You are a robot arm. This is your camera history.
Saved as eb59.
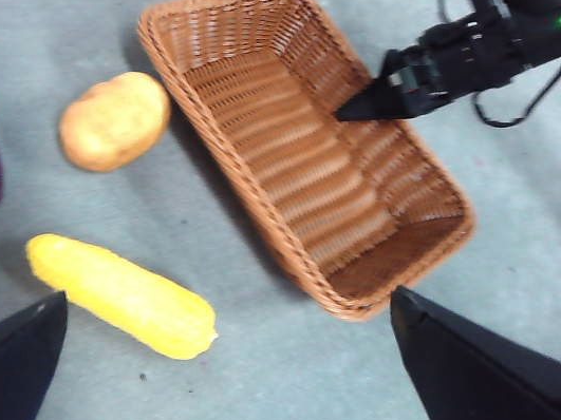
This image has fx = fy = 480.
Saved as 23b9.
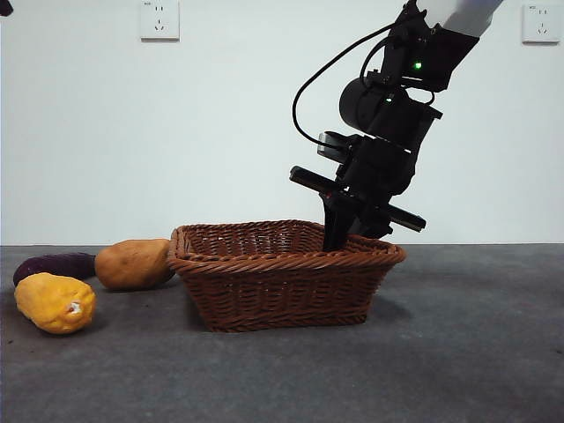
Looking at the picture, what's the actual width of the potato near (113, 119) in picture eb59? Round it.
0.06 meters
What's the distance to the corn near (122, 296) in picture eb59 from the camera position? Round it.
0.31 meters
